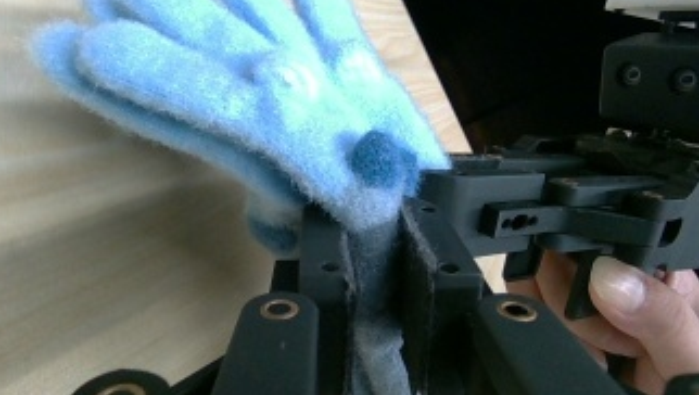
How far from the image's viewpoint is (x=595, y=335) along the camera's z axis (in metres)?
0.178

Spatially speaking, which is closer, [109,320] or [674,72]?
[109,320]

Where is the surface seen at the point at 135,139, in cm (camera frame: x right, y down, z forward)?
(-6.4, -1.7, 13.7)

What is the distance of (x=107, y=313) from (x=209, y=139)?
57mm

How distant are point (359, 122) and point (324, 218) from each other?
0.021 metres

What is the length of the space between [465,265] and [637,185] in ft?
0.329

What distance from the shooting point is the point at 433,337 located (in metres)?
0.073

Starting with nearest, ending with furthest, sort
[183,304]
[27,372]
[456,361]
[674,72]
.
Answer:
[456,361] < [27,372] < [183,304] < [674,72]

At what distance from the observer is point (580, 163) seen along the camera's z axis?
0.180 meters

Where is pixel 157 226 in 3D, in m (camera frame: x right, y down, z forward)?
(-0.055, 0.008, 0.132)

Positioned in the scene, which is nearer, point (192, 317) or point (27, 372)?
point (27, 372)

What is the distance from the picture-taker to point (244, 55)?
0.288 feet

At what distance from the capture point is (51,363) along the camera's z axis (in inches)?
3.86

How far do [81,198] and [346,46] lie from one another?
77 millimetres

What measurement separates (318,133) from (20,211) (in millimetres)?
73

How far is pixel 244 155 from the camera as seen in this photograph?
90mm

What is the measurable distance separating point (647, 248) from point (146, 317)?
0.471 feet

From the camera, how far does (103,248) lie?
0.117 metres

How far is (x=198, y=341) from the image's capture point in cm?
13.0

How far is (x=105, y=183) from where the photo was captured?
124mm

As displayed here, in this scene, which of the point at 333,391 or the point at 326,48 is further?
the point at 326,48

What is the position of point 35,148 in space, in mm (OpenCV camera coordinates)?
(-77, -12, 112)

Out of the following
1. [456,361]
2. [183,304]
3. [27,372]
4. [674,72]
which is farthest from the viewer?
[674,72]
